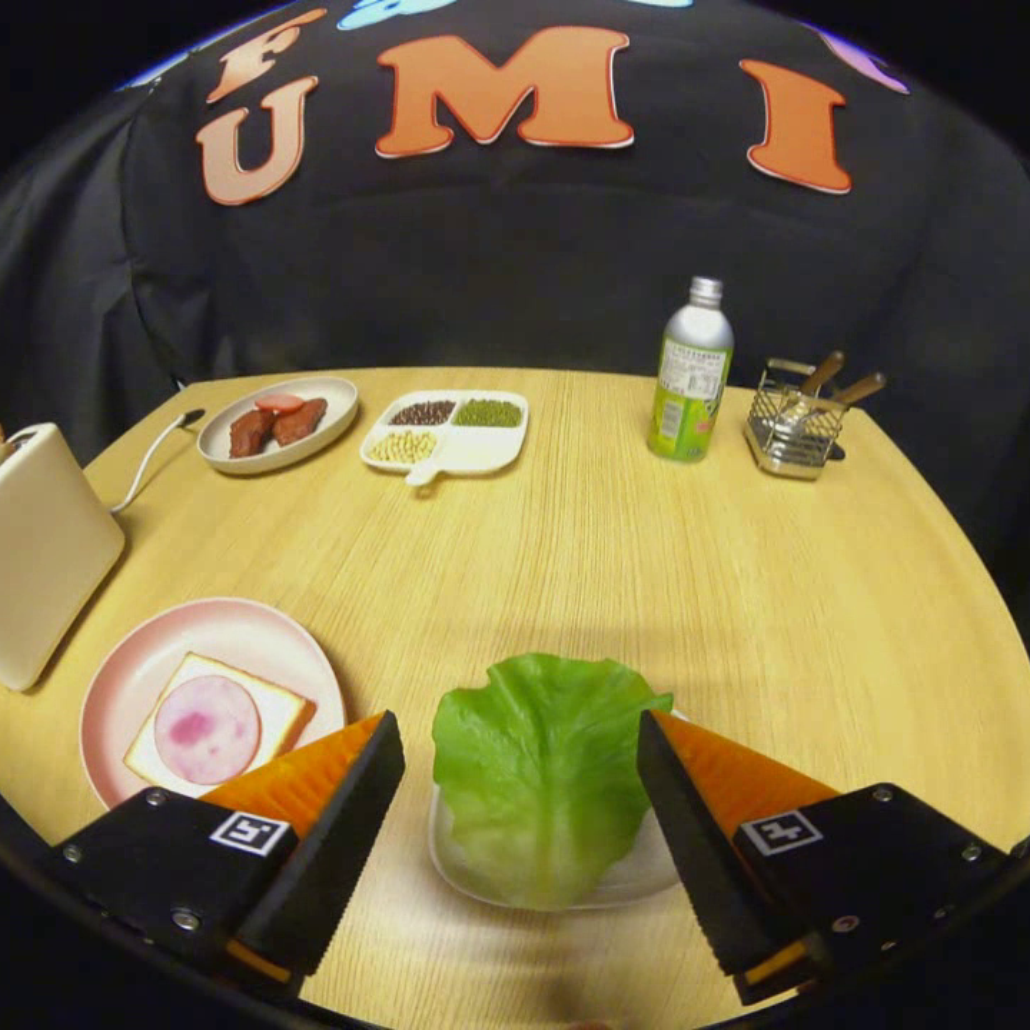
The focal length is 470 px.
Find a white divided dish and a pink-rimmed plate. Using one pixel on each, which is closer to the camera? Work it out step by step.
White divided dish: pixel (478, 448), depth: about 42.4 cm
Pink-rimmed plate: pixel (236, 631), depth: about 26.7 cm
Compare the depths: 26.7 < 42.4
Closer to the camera: pink-rimmed plate
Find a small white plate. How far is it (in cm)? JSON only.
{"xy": [306, 388], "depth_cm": 55.2}
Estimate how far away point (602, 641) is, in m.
0.281
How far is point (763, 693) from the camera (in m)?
0.244
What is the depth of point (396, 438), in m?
0.446
